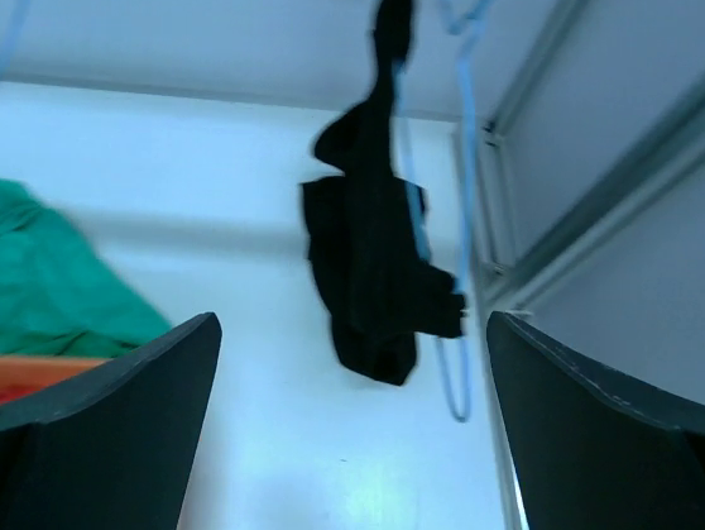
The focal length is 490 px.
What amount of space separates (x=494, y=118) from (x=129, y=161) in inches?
23.29

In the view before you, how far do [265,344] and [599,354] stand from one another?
0.388 m

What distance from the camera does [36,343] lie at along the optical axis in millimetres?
539

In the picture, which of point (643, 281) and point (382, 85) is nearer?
point (382, 85)

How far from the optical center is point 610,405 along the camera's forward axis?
0.078 metres

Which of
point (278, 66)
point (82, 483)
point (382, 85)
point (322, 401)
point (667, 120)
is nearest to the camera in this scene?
point (82, 483)

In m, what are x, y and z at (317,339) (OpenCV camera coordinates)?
(-0.044, 0.094, 0.621)

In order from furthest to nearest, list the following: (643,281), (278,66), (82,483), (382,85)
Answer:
(278,66)
(643,281)
(382,85)
(82,483)

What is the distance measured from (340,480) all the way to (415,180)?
0.436m

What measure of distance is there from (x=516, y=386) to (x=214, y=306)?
544 millimetres

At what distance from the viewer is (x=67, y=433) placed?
0.239ft

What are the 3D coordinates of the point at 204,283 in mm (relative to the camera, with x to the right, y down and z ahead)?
(-190, 24, 633)

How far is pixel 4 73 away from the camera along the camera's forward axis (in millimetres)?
734

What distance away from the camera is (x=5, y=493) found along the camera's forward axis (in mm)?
61

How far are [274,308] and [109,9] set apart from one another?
45.2 centimetres

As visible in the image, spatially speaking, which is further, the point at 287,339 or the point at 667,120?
the point at 287,339

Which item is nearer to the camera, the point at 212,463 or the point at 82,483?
the point at 82,483

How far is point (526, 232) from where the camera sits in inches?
29.65

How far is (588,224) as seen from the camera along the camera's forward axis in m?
0.429

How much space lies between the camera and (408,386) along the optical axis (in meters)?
0.611

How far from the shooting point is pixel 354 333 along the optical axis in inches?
23.05

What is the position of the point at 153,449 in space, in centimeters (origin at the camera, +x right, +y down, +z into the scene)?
(-4.1, 3.8, 10.2)

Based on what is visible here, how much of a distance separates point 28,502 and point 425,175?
0.733 metres
